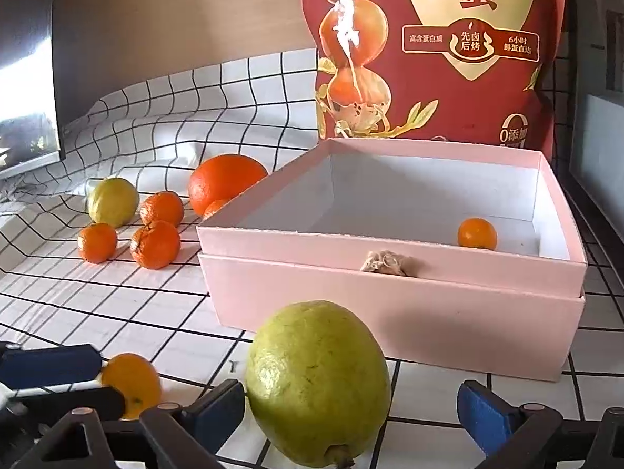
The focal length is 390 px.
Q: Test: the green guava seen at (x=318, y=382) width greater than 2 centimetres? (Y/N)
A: Y
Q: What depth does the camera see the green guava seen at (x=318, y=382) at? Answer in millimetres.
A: 117 millimetres
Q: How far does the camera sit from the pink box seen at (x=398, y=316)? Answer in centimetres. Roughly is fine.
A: 19 centimetres
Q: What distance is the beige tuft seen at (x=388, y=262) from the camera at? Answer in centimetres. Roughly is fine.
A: 17 centimetres
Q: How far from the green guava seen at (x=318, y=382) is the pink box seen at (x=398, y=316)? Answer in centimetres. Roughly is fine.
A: 8 centimetres
